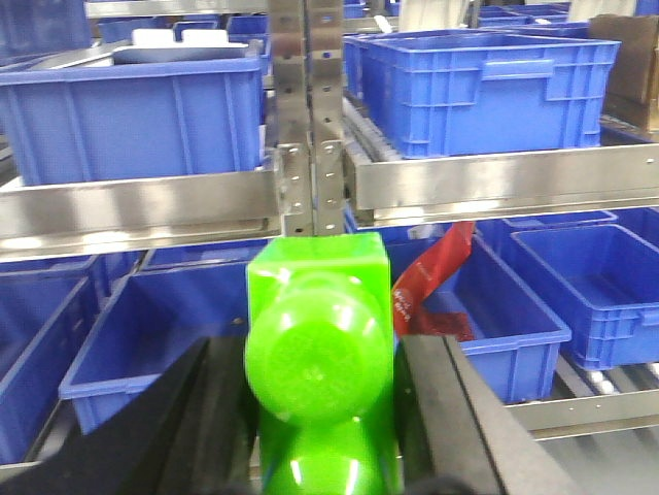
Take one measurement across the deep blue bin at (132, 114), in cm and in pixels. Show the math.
Real size ≈ 15.5 cm
Edges: (129, 65), (136, 177)
Apparent size = √((136 − 129)² + (177 − 65)²) = 112 px
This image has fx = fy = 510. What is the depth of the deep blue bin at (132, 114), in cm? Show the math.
Distance from the camera = focal length × real size / apparent size = 510 × 15.5 / 112 = 70.6 cm
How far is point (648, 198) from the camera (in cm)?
80.1
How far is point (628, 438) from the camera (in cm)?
111.5
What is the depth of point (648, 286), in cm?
133.0
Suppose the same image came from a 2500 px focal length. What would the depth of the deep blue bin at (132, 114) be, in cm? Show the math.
Distance from the camera = focal length × real size / apparent size = 2500 × 15.5 / 112 = 346.0 cm
